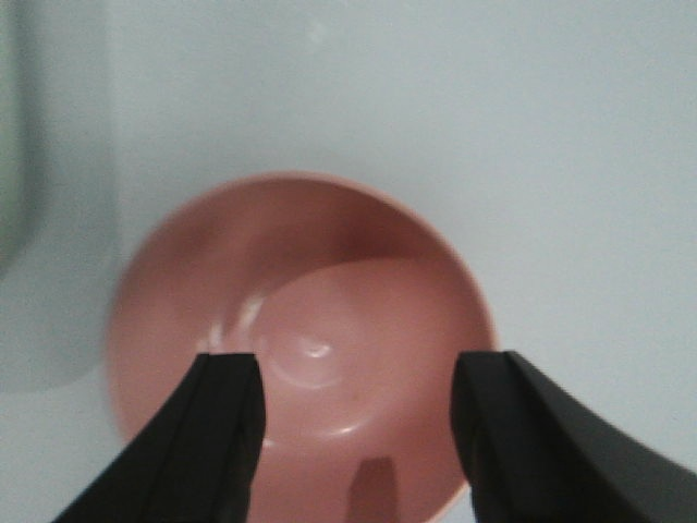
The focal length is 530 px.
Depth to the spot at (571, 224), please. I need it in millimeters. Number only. 240
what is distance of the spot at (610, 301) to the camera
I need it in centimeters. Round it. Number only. 24
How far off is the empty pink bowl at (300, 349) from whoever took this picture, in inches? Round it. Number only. 9
